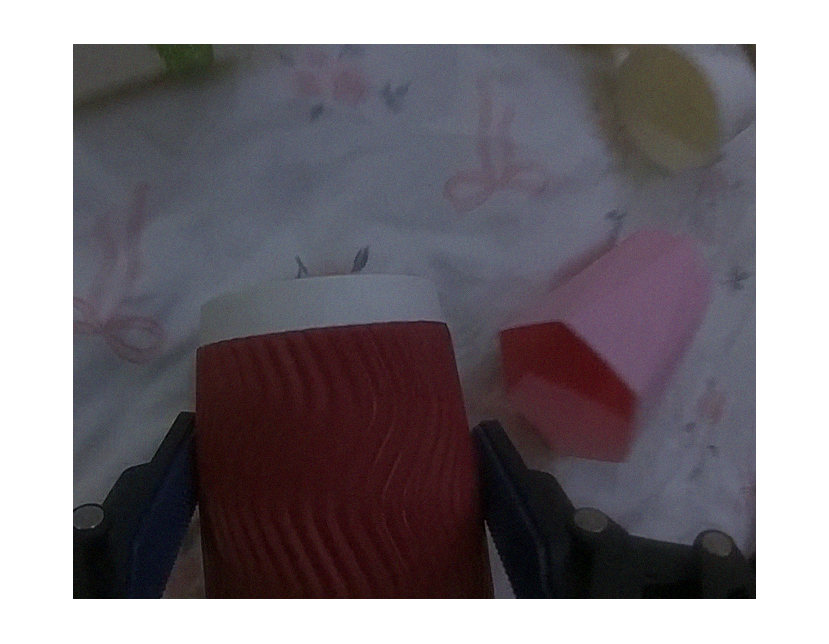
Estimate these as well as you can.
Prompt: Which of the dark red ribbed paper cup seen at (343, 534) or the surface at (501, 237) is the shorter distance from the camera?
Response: the dark red ribbed paper cup seen at (343, 534)

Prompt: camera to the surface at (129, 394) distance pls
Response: roughly 0.138 m

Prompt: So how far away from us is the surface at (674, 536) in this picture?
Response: roughly 0.218 m

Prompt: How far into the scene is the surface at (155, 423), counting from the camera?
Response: roughly 0.142 m

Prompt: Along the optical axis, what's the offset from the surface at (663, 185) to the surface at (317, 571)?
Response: roughly -0.161 m

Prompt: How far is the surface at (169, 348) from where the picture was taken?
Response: roughly 0.146 m

